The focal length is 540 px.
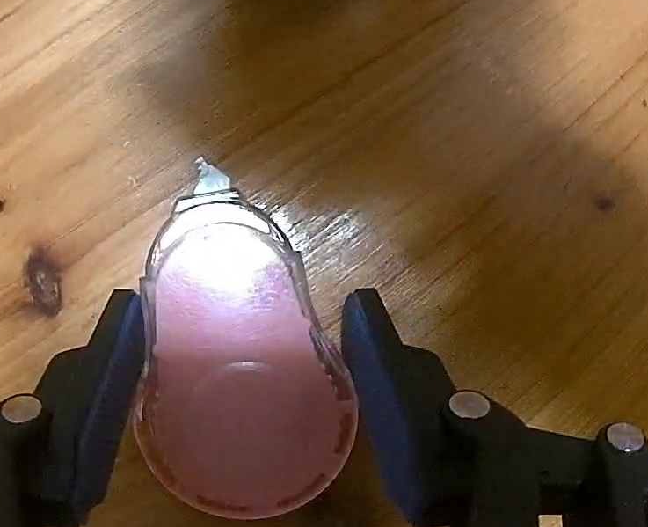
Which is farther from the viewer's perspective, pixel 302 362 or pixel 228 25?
pixel 228 25

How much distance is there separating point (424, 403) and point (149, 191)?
0.090 m

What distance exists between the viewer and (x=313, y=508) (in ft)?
0.433

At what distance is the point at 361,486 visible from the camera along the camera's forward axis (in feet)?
0.438

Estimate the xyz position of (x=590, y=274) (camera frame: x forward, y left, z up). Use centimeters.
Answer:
(14.5, -7.8, -0.6)

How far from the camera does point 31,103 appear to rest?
0.445 ft

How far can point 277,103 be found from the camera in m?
0.142

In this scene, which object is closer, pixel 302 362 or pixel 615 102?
pixel 302 362

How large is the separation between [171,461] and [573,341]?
4.31 inches

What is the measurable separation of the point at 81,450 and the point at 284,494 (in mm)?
54

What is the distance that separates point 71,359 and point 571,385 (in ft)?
0.418

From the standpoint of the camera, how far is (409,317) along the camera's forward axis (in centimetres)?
13.9

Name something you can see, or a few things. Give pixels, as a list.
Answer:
- clear shell (245, 369)

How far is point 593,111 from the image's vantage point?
0.151 m

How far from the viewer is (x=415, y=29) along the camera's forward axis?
14.8 centimetres

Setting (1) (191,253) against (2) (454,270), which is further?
(2) (454,270)

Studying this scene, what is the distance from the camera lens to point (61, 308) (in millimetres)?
131

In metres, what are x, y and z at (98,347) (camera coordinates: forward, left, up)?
(0.092, 0.040, -0.017)
